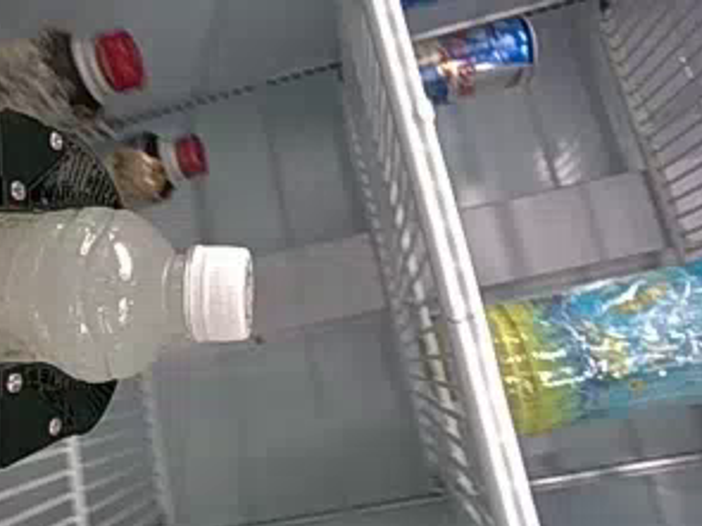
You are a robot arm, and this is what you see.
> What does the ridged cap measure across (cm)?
2.2 cm.
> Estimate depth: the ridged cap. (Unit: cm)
15.5 cm.
